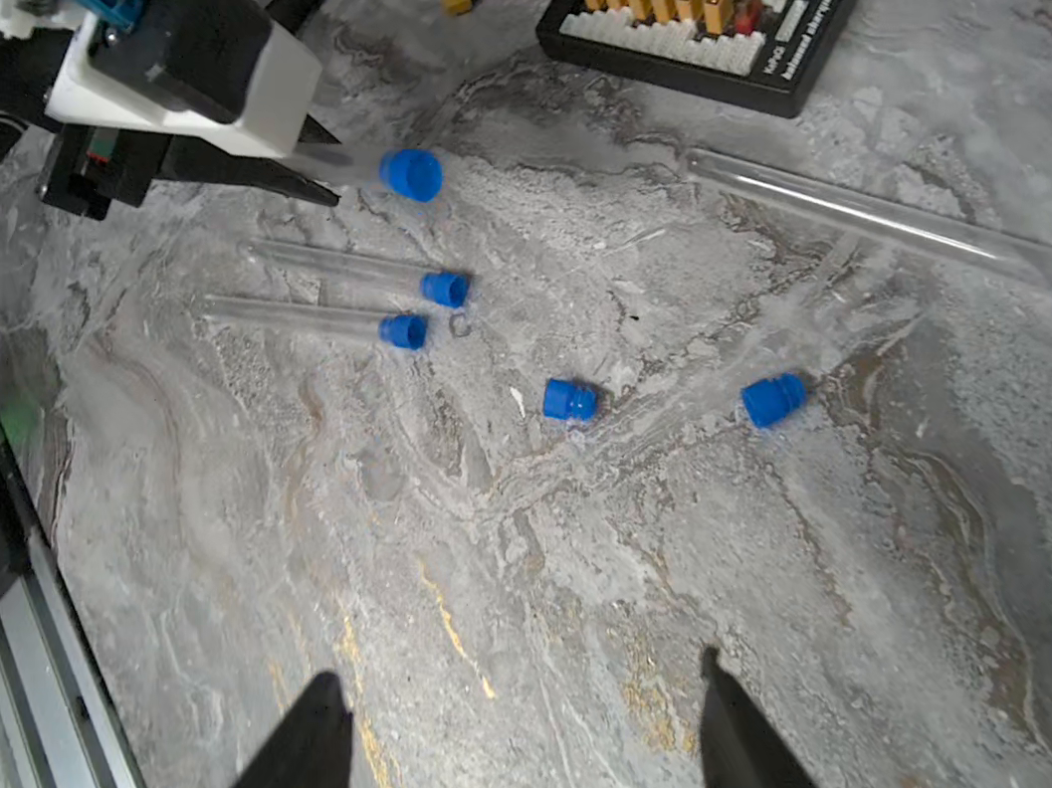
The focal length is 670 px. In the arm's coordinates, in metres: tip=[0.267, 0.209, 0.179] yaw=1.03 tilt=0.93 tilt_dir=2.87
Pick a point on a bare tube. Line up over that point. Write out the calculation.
Bare tube: at (877, 222)
Where the gripper would land: (693, 685)
Gap right in the picture ~ 0.089 m
Gap up in the picture ~ 0.161 m
Picture right, in the arm's axes = (cos(yaw), sin(yaw)) = (cos(1.03), sin(1.03)) = (0.515, 0.857)
Picture up, in the arm's axes = (-sin(yaw), cos(yaw)) = (-0.857, 0.515)
Move = gap right * picture right + gap up * picture up = 0.089 * (0.515, 0.857) + 0.161 * (-0.857, 0.515) = (-0.092, 0.159) m
New position = tip + move = (0.267, 0.209) + (-0.092, 0.159) = (0.175, 0.368) m
Length of the move = sqrt((-0.092)**2 + 0.159**2) = 0.184 m
Lined up before the move (within 0.02 m)? 0.184 >= 0.02, so no
